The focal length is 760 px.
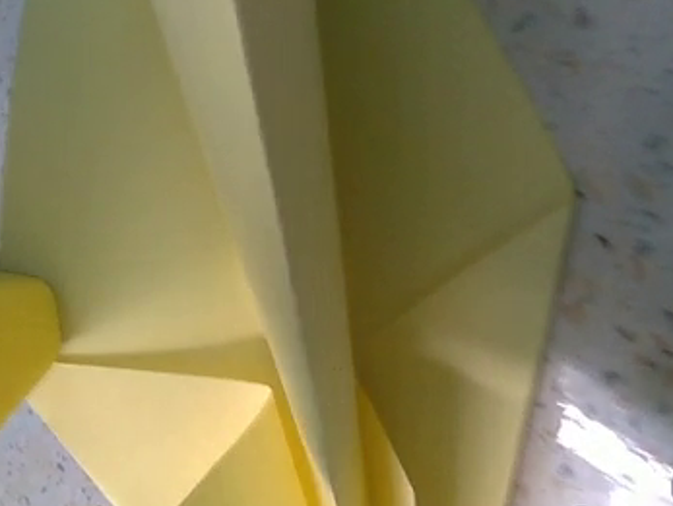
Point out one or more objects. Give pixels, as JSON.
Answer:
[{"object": "paper", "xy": [280, 278]}]

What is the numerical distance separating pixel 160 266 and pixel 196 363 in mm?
17

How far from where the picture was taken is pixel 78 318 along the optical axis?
0.132m

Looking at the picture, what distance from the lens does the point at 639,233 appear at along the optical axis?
0.099m

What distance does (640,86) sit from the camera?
0.317 ft

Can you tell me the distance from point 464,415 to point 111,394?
0.201ft

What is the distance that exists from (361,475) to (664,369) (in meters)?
0.048

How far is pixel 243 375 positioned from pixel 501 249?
46 mm

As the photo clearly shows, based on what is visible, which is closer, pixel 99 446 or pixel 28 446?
pixel 99 446

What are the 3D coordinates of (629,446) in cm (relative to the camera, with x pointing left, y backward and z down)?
(-4.0, -10.4, 2.7)

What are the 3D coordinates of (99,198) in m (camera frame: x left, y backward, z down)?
(0.040, -0.128, -0.009)

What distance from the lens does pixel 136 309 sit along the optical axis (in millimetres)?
129

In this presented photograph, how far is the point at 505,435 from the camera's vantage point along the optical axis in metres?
0.117

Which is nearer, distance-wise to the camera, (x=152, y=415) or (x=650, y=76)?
(x=650, y=76)

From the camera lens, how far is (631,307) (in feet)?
0.332

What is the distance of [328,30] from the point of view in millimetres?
126

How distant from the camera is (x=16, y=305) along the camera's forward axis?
122 mm
